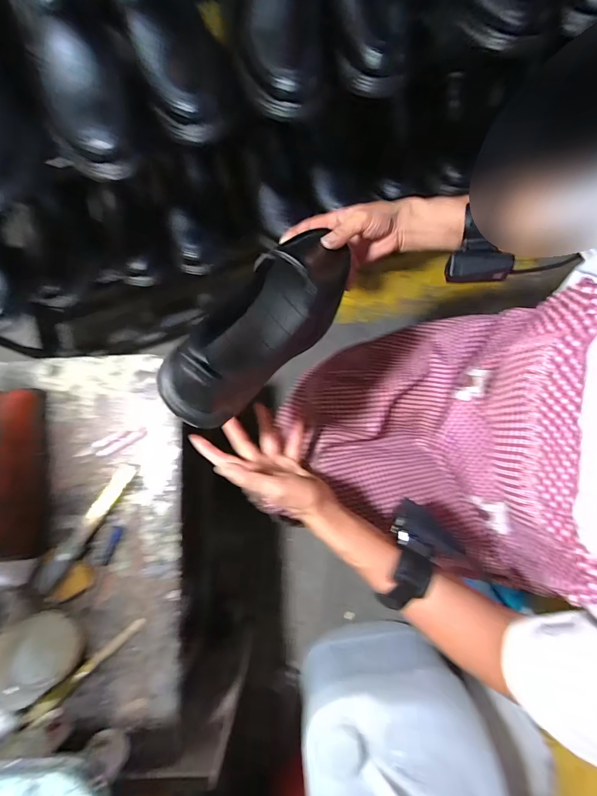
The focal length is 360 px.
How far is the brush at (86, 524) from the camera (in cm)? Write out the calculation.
Edges: (136, 465), (37, 593)
Physical size parallel to the image plane ≈ 23.0 cm
Apparent size = sqrt((136 - 37)^2 + (593 - 465)^2) = 162 px
Depth = focal length * physical size / apparent size = 360 * 23.0 / 162 = 51.1 cm
